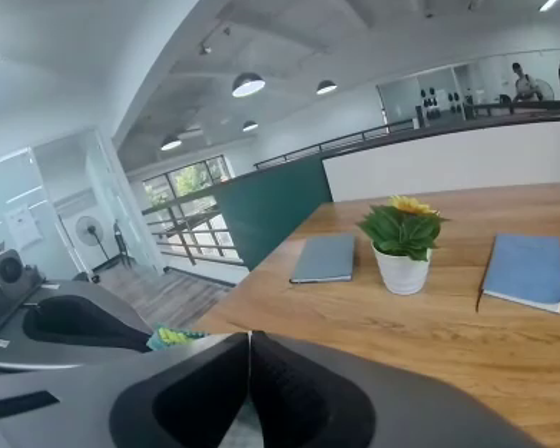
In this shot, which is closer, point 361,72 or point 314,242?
point 314,242

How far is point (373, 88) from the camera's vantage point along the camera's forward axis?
14.477ft

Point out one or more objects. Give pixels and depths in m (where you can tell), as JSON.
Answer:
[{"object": "table", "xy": [534, 359]}, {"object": "potted plant", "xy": [403, 244], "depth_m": 0.333}]

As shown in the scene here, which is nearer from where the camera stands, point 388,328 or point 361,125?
point 388,328

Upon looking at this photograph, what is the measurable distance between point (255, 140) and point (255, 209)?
4840 millimetres

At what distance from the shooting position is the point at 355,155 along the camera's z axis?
2.787 feet

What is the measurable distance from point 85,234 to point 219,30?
4.088 meters

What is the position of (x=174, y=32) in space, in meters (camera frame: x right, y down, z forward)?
(-0.689, -1.343, 1.090)

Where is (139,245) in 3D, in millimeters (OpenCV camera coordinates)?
(-2079, 325, 2807)

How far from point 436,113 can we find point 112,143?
6.448 meters

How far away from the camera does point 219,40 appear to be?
2.843m

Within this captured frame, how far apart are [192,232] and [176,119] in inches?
135.98

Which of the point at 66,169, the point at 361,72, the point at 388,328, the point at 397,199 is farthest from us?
the point at 361,72

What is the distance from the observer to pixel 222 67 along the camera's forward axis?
3.671 meters

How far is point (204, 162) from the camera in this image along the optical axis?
500.4cm

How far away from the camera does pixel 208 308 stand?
1826mm

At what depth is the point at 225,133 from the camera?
16.816 ft

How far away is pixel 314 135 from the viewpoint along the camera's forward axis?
5399 millimetres
